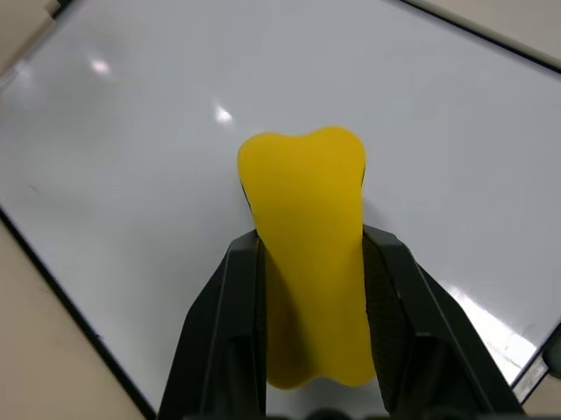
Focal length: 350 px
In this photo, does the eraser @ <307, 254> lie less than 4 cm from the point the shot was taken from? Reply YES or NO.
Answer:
NO.
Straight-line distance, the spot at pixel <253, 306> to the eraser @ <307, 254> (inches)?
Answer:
About 1.1 in.
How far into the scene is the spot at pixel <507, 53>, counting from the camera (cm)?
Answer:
About 14.5 cm.
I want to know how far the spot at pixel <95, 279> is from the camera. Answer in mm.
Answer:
About 150 mm.
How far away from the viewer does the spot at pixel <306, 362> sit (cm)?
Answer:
About 9.0 cm.
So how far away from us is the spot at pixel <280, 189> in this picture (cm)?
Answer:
About 9.3 cm.
